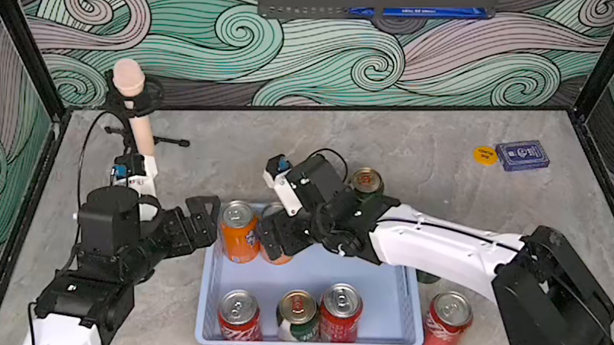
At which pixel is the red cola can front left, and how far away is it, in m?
(239, 311), 0.809 m
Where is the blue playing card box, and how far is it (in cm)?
(528, 154), 113.3 cm
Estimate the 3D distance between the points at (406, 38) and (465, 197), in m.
0.35
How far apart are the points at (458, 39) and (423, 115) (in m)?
0.19
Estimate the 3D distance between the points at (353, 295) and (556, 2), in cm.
70.6
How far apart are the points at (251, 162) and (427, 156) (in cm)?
36.9
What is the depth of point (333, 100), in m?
1.28
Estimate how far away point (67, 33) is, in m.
1.15
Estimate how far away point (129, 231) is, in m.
0.62
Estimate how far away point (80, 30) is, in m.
1.13
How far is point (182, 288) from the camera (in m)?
0.96
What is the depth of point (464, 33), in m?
1.14
